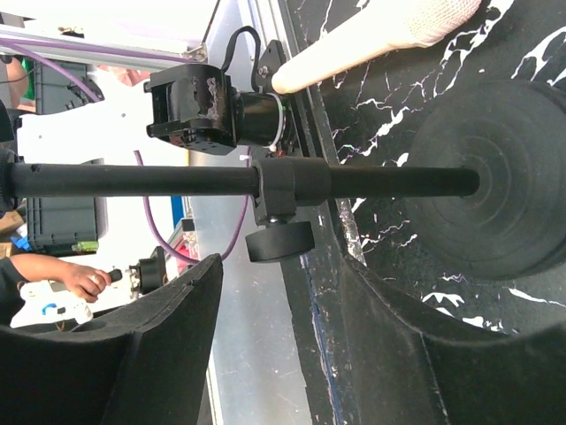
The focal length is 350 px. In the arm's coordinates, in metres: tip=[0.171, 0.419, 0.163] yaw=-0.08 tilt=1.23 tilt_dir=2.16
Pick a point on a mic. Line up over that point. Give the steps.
Mic: pixel (390, 26)
Where the gripper would land: (280, 262)
Gap right in the picture ≈ -0.036 m (as if seen from straight overhead; perspective puts the point's pixel right of the landing spot)
Gap up in the picture ≈ 0.143 m
Picture right, in the arm's axes = (cos(yaw), sin(yaw)) = (cos(-0.08), sin(-0.08)) = (0.997, -0.080)
Picture up, in the arm's axes = (-sin(yaw), cos(yaw)) = (0.080, 0.997)
Move = gap right · picture right + gap up · picture up = -0.036 · (0.997, -0.080) + 0.143 · (0.080, 0.997) = (-0.024, 0.145) m
Target = tip + move = (0.171, 0.419) + (-0.024, 0.145) = (0.147, 0.564) m
Length of the move = √((-0.024)² + 0.145²) = 0.147 m
Lined up to begin with (within 0.02 m)? 0.147 ≥ 0.02, so no
